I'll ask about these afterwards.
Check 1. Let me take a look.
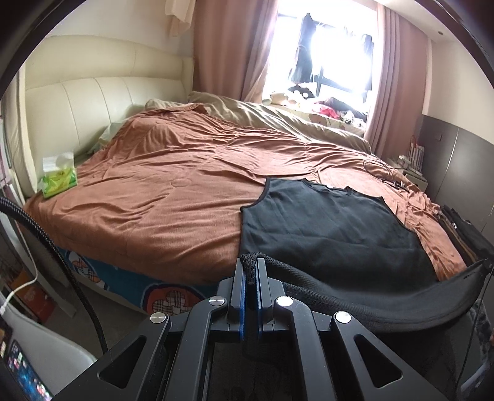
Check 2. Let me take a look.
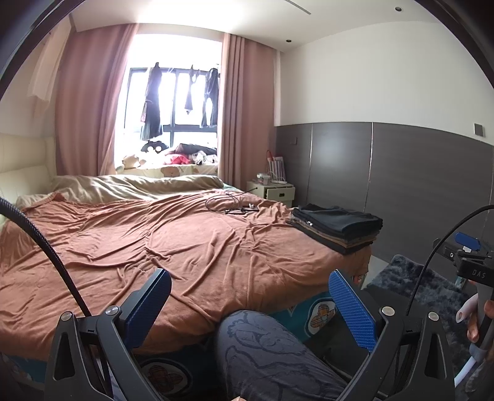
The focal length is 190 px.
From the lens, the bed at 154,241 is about 672 millimeters away.
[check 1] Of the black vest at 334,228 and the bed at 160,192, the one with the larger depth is the bed.
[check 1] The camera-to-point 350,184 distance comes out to 646 millimeters.
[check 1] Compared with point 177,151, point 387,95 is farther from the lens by 534 millimeters.
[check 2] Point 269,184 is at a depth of 2035 millimeters.
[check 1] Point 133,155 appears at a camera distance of 596 millimeters.
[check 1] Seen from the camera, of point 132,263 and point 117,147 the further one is point 117,147.
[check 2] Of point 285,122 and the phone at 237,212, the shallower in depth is the phone at 237,212.
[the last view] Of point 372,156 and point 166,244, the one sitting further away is point 372,156.
